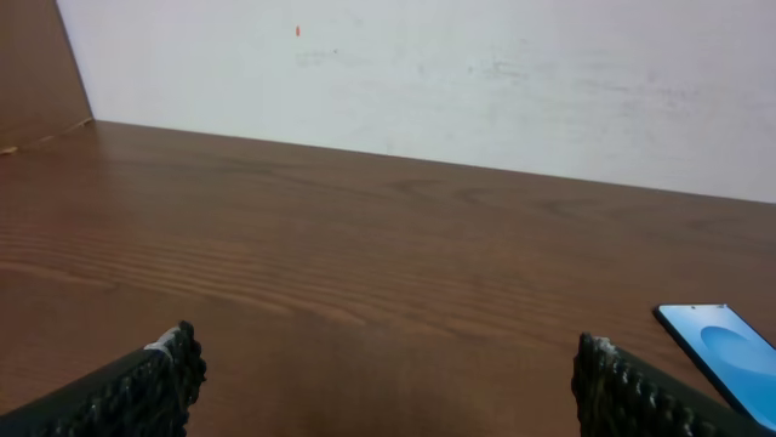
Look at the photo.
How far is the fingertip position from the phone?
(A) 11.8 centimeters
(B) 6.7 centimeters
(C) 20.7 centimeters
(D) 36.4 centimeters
(D) 36.4 centimeters
